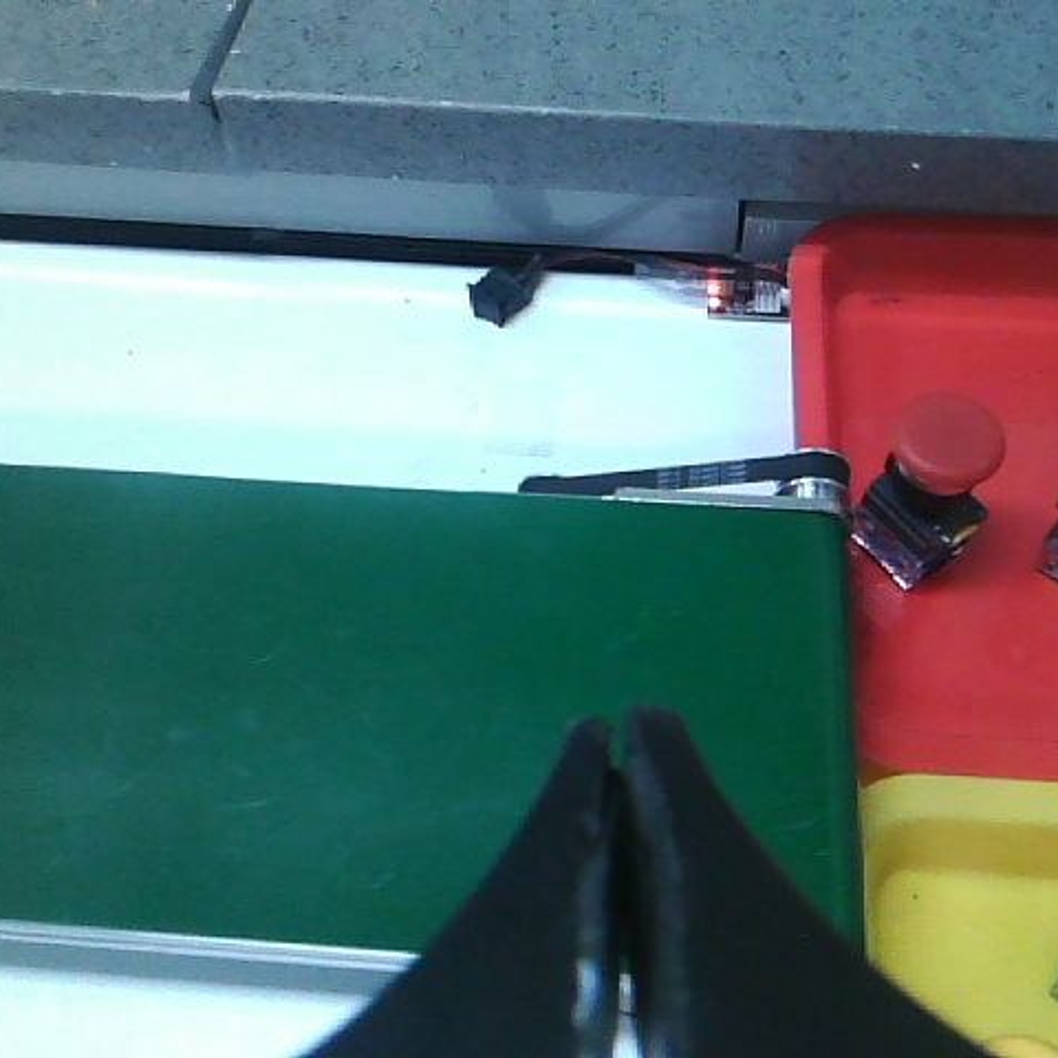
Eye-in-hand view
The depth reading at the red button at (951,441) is 36.5 cm.
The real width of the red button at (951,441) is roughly 3.6 cm.
